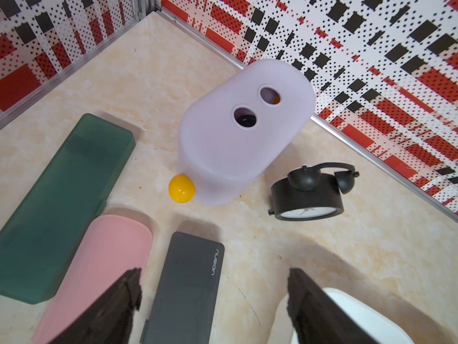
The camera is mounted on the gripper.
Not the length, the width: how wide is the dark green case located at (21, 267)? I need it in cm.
About 7.2 cm

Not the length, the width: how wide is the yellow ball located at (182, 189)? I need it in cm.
About 3.0 cm

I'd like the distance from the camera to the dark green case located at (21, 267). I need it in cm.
About 19.0 cm

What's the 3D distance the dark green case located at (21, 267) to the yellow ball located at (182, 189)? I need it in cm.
About 17.2 cm

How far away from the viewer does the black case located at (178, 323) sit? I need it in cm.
About 20.6 cm

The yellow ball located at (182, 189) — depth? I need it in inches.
About 8.3 in

